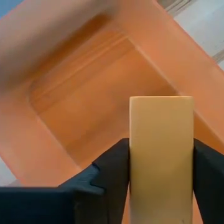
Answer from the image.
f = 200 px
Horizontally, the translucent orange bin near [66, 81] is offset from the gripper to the left.
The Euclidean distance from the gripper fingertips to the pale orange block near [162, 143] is 2 centimetres.
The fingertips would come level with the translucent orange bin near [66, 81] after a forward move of 8 centimetres.
